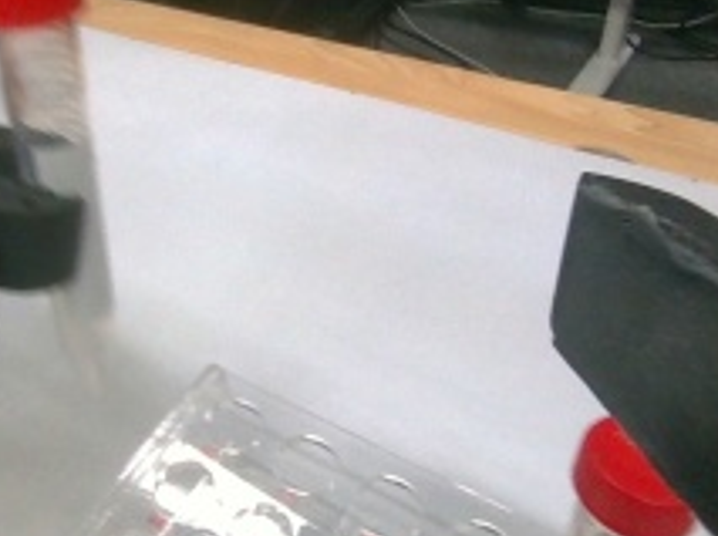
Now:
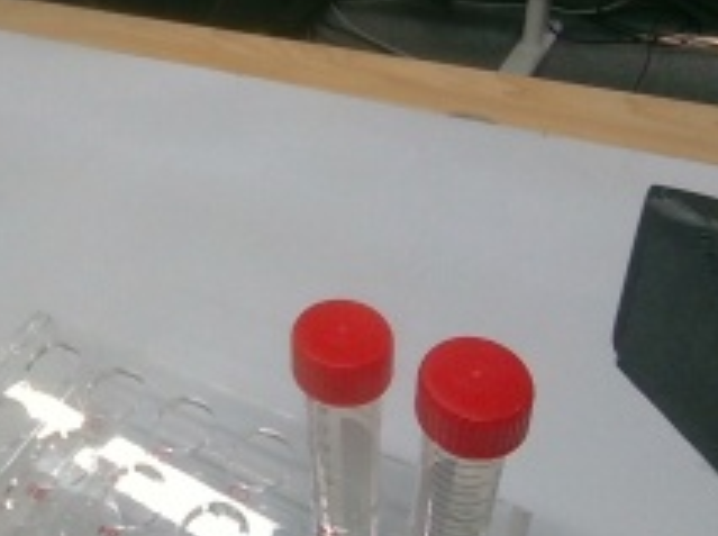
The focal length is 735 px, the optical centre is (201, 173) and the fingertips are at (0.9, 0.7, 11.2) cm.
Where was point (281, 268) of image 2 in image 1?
[417, 309]
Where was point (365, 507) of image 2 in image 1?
out of view
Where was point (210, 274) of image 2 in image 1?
[343, 312]
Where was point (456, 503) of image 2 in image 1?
out of view
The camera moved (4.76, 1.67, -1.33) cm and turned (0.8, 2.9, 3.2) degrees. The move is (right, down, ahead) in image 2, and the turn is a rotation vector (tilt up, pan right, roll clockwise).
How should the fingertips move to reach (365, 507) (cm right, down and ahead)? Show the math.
In image 1: out of view, so can't triangulate
Depth by eye ≈ 16.8 cm
Right of the camera = (x - centre x) · depth / focal length = (365 - 201) · 16.8 / 735 = 3.7 cm
Down from the camera = (y - centre y) · depth / focal length = (507 - 173) · 16.8 / 735 = 7.6 cm
Offset = (right, down, depth) - fingertips = (3.7, 7.6, 16.8) - (0.9, 0.7, 11.2) = (2.8, 6.9, 5.6) cm
Between the fingers? no
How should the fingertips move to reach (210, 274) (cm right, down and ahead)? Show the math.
In image 1: (343, 312)
Lens distortion: small
Without the rotation = (343, 312) rotated by (-0.8, -2.9, -3.2) degrees = (313, 314)
Disparity in x = 313 - 210 = 103 px
Pixels from centre = 313 - 201 = 112 px
Depth = (focal length · move right - pixels from centre · move ahead) / disparity = (735 · 4.76 - 112 · (-1.33)) / 103 = (3498.6 - (-148.96)) / 103 = 3647.56 / 103 = 35.4 cm
Right of the camera = (x - centre x) · depth / focal length = (210 - 201) · 35.4 / 735 = 0.4 cm
Down from the camera = (y - centre y) · depth / focal length = (274 - 173) · 35.4 / 735 = 4.9 cm
Offset = (right, down, depth) - fingertips = (0.4, 4.9, 35.4) - (0.9, 0.7, 11.2) = (-0.5, 4.2, 24.2) cm
Between the fingers? no
